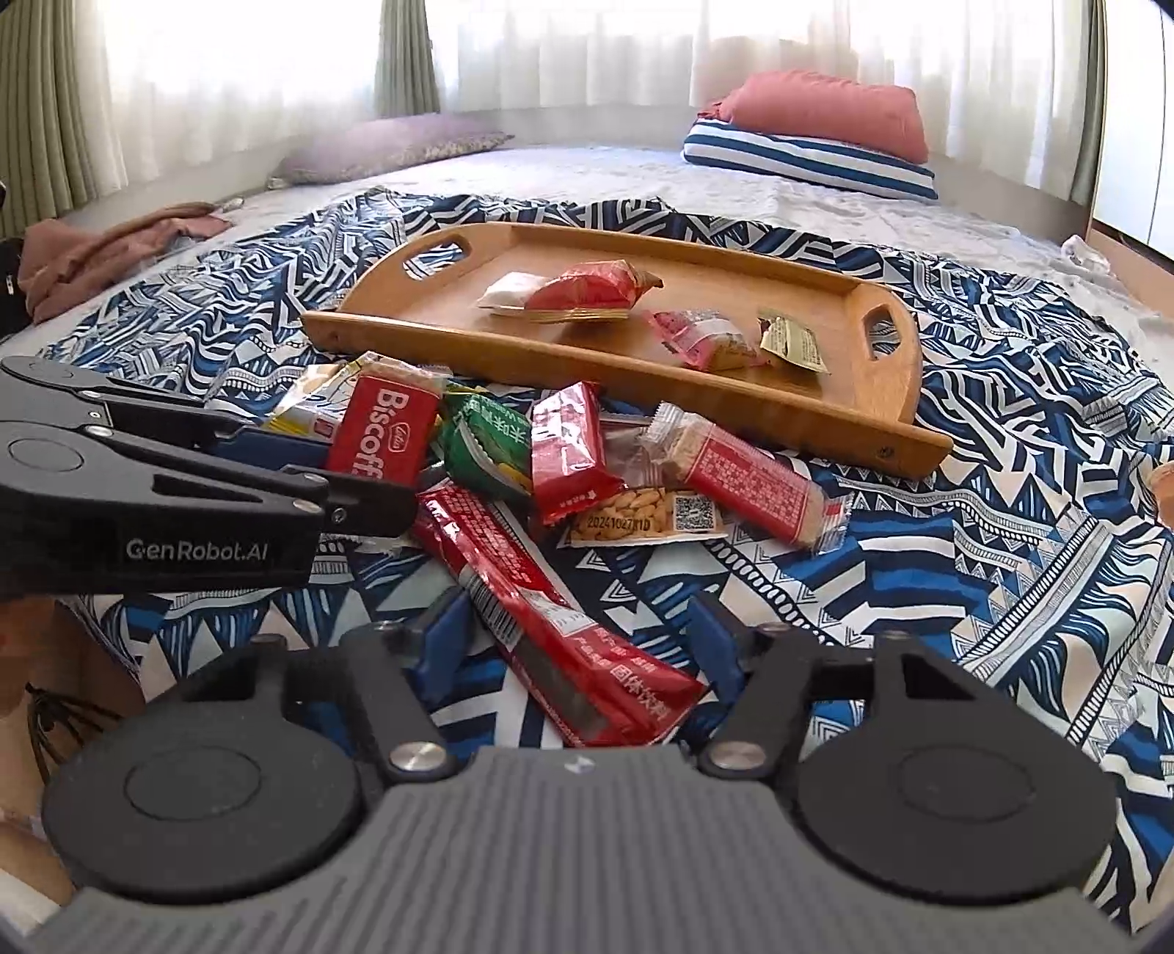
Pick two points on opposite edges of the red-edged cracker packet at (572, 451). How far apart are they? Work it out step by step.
Real span ≈ 2.7 cm
Opposite edges: (531, 462), (603, 443)
Span in pixels = sqrt((603 - 531)^2 + (462 - 443)^2) = 74 px
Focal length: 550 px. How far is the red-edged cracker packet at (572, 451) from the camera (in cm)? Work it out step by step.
Distance = focal length * real span / span in pixels = 550 * 2.7 / 74 = 20.1 cm
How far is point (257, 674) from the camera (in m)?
0.07
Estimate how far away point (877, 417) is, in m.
0.22
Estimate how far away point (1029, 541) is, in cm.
18.2
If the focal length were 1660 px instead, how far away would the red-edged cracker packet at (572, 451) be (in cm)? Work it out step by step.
Distance = focal length * real span / span in pixels = 1660 * 2.7 / 74 = 60.6 cm
